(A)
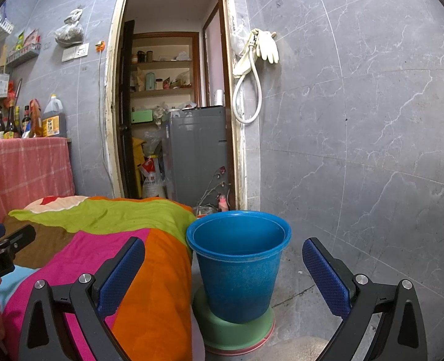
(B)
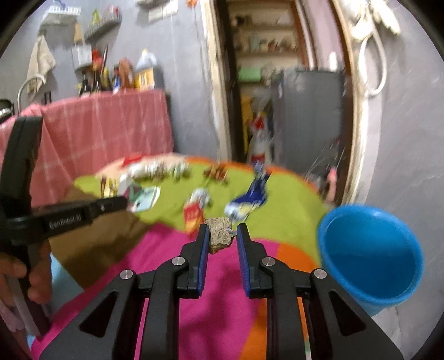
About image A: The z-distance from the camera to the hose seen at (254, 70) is 33.4 in.
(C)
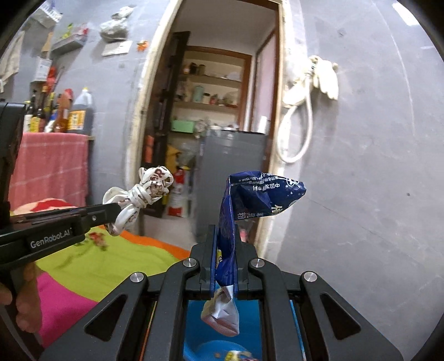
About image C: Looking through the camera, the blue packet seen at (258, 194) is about 4.4 in away.
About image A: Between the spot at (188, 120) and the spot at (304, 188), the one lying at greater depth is the spot at (188, 120).
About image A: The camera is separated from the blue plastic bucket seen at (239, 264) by 14.0 in.
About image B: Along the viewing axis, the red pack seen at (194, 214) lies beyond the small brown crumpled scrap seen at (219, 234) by 3.8 in.
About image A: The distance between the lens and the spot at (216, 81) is 66.6 in.
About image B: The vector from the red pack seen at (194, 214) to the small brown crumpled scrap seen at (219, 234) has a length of 4.0 in.
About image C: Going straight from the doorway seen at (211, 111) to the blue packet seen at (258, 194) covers 81.8 in.
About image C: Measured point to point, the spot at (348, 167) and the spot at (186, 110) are 74.0 in apart.
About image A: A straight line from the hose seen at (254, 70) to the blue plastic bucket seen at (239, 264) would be 35.2 in long.
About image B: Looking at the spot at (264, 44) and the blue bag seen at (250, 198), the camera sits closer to the blue bag seen at (250, 198).
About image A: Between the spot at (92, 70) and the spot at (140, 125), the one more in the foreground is the spot at (92, 70).
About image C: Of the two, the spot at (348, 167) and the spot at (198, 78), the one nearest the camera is the spot at (348, 167).
